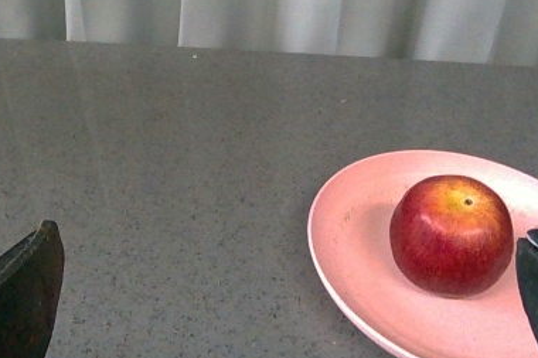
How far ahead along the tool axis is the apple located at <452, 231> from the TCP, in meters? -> 0.199 meters
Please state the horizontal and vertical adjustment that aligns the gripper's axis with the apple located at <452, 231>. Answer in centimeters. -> right: 13.1 centimeters, down: 16.7 centimeters
